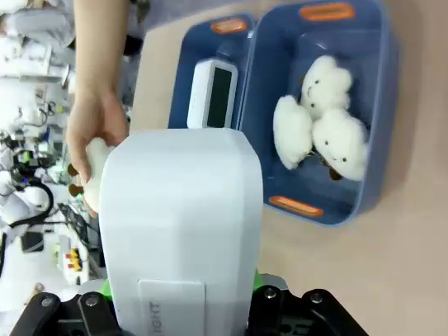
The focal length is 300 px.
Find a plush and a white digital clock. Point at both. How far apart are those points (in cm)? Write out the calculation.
Plush: pixel (327, 83), depth ~ 36.2 cm
White digital clock: pixel (211, 104), depth ~ 51.5 cm
Difference across the image ~ 15.1 cm
Depth difference = 51.5 - 36.2 = 15.3 cm
Straight-line distance = sqrt(difference across the image**2 + depth difference**2) = sqrt(15.1**2 + 15.3**2) = 21.5 cm
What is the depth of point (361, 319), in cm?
36.1
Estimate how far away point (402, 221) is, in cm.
32.9
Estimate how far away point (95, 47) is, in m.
0.37
